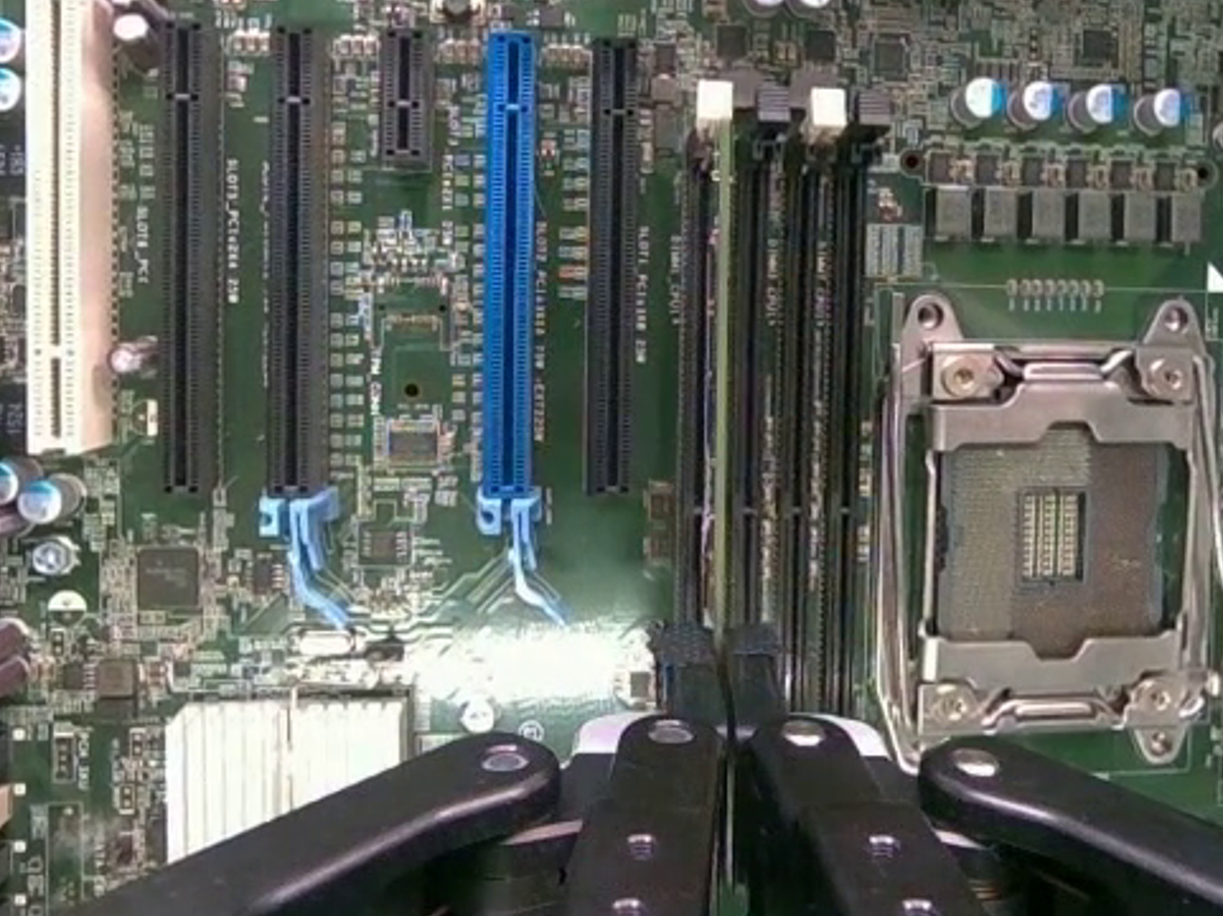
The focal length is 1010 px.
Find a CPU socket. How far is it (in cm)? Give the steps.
Location: (1046, 543)
Edges: (1055, 725), (1059, 341)
Apparent size = sqrt((1059 - 1055)^2 + (725 - 341)^2) = 384 px
Real size ≈ 8.3 cm
Depth = focal length * real size / apparent size = 1010 * 8.3 / 384 = 21.8 cm
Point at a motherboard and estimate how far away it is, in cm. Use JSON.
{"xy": [476, 263], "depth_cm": 20.3}
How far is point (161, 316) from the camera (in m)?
0.195
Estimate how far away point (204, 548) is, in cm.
19.9
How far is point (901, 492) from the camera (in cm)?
20.9
